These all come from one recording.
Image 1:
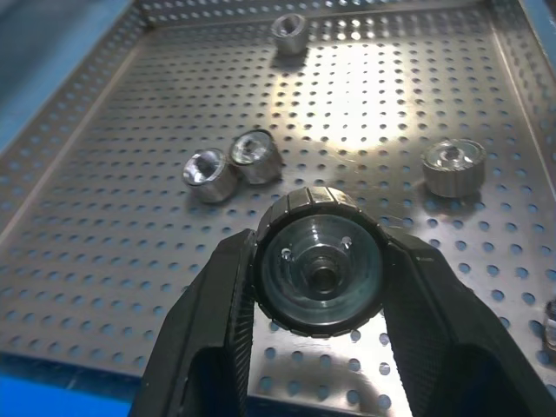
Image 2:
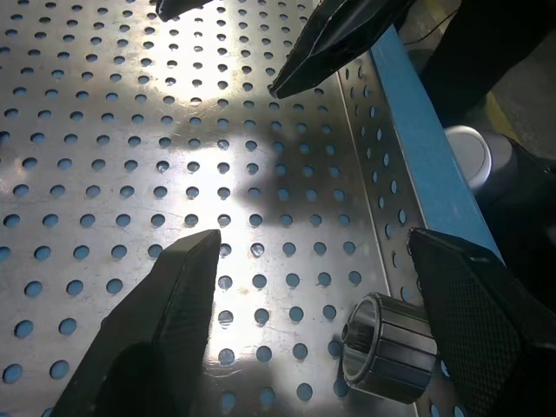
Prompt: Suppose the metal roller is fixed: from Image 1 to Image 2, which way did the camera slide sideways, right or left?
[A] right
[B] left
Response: B

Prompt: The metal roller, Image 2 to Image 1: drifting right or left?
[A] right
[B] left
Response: B

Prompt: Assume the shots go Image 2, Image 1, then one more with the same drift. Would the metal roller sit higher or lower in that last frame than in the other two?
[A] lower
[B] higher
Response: B

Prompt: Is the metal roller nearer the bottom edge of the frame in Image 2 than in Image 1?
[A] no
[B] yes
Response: B

